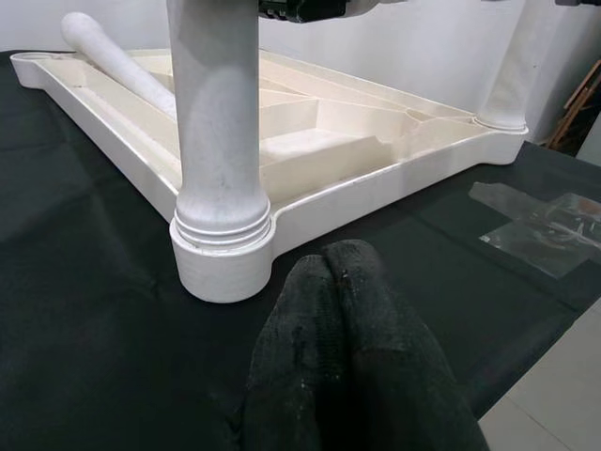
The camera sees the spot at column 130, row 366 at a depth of 184 millimeters.
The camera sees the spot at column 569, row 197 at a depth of 381 millimeters.
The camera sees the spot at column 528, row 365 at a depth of 207 millimeters.
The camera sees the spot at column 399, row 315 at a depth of 64 millimeters.
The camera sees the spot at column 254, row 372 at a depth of 66 millimeters.
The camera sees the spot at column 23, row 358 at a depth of 182 millimeters.
